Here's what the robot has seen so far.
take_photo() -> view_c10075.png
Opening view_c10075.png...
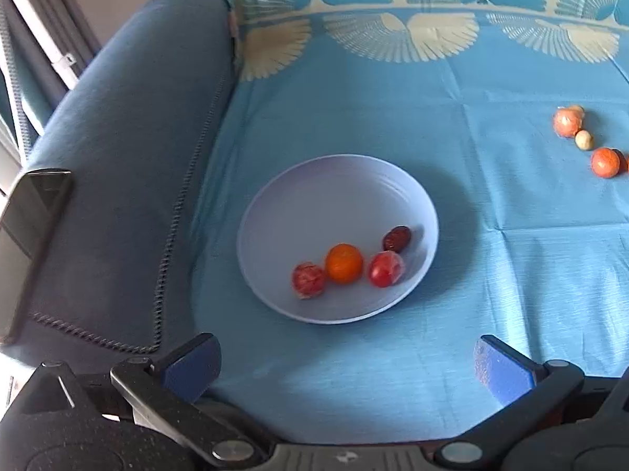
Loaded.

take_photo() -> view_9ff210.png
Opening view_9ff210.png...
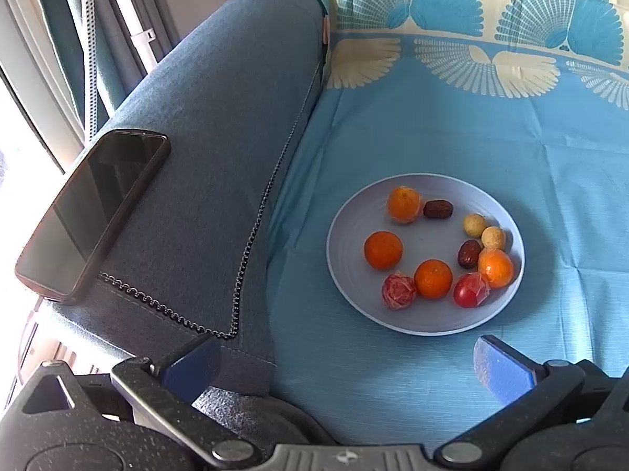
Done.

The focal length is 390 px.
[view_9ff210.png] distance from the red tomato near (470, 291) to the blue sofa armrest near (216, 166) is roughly 25cm
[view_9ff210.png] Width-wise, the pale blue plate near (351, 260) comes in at 20cm.
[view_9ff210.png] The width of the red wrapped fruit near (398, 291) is 3cm.
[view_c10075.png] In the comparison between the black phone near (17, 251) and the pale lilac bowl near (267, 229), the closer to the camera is the black phone.
